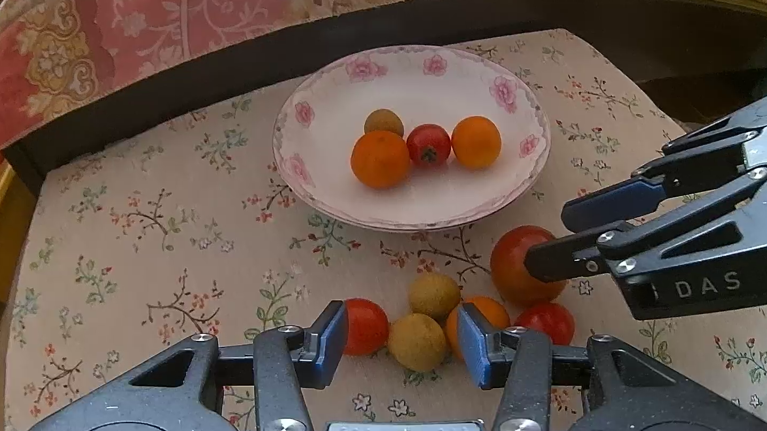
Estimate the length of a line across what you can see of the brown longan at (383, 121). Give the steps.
Physical span ≈ 2.4 cm
Edge pixels: (365, 120), (402, 123)
Apparent span = √((402 − 365)² + (123 − 120)²) = 37 px
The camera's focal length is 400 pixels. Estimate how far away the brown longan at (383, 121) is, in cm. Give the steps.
Distance from the camera = focal length × physical span / apparent span = 400 × 2.4 / 37 = 25.9 cm
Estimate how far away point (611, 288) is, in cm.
21.2
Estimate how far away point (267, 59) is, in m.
0.315
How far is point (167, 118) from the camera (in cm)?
31.1
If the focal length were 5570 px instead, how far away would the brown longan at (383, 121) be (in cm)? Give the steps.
Distance from the camera = focal length × physical span / apparent span = 5570 × 2.4 / 37 = 361.3 cm
